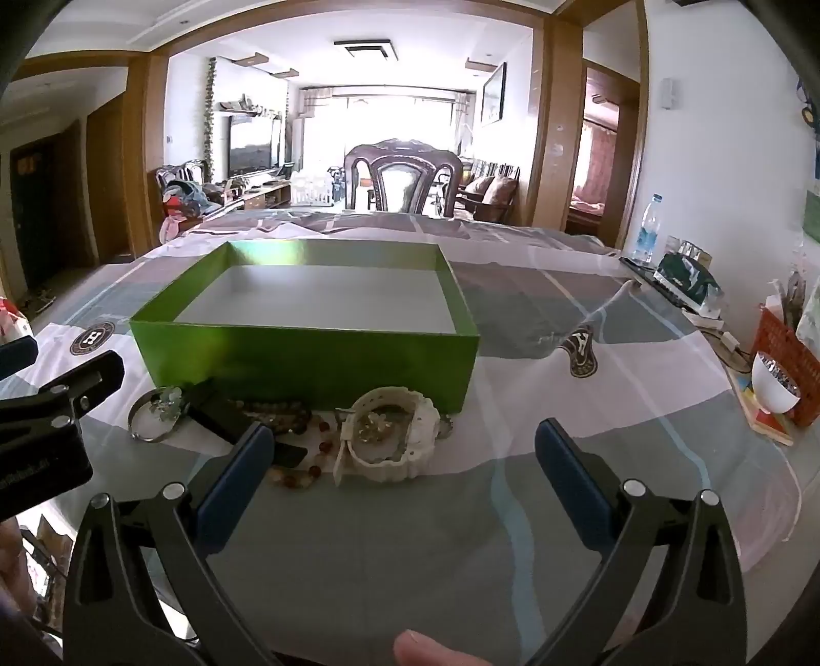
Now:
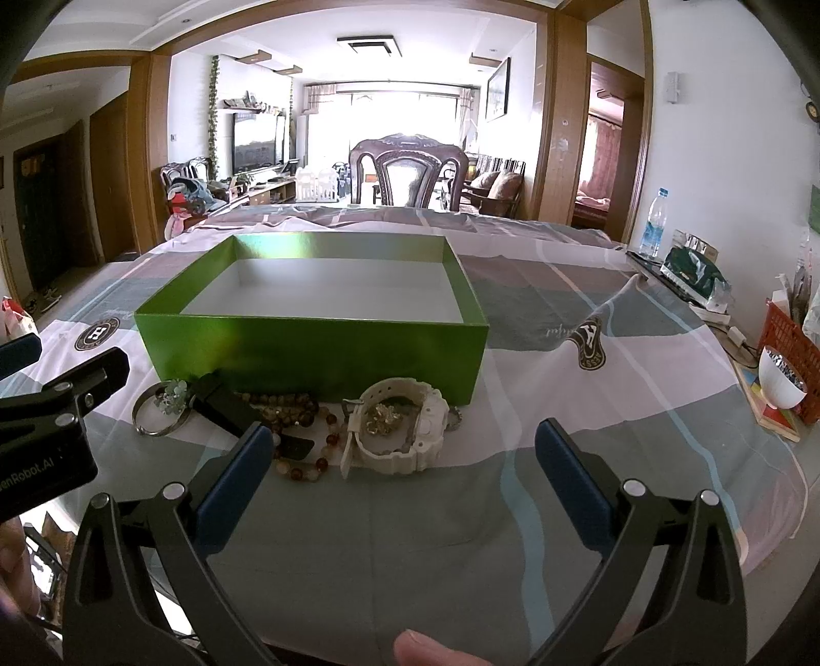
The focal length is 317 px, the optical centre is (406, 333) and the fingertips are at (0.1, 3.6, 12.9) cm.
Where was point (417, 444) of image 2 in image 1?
[408, 452]
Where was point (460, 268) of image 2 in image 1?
[452, 276]
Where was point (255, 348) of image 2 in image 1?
[248, 356]
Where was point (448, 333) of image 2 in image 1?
[440, 342]
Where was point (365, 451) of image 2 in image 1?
[357, 458]
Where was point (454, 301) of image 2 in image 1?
[446, 309]
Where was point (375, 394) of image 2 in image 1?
[367, 403]
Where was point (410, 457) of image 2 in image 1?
[402, 465]
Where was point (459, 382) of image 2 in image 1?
[450, 391]
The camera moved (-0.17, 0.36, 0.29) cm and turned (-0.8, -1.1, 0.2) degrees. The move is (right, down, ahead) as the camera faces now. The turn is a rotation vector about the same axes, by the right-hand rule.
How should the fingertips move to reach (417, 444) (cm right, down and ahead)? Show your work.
Match in image 1: (408, 452)
Lens distortion: small
With the camera's turn undone = (408, 452) rotated by (0.8, 1.1, -0.2) degrees = (414, 447)
Shift in x = 414 - 417 = -3 px, too small to triangulate
Depth: about 17.9 cm
Right of the camera: about 0.7 cm
Down from the camera: about 6.6 cm
From the fingertips = (right, down, depth) - fingertips = (0.7, 6.6, 17.9) - (0.1, 3.6, 12.9) = (0.6, 3.0, 5.0) cm
Between the fingers? no
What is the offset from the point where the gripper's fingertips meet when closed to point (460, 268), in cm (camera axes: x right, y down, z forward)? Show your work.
Match in image 1: (452, 276)
Lens distortion: small
With the camera's turn undone = (452, 276) rotated by (0.8, 1.1, -0.2) degrees = (458, 271)
Shift in y = 271 - 268 = 3 px, too small to triangulate
Depth: about 28.2 cm
Right of the camera: about 5.0 cm
Down from the camera: about -5.9 cm
From the fingertips = (right, down, depth) - fingertips = (5.0, -5.9, 28.2) - (0.1, 3.6, 12.9) = (4.9, -9.5, 15.3) cm
Between the fingers? no
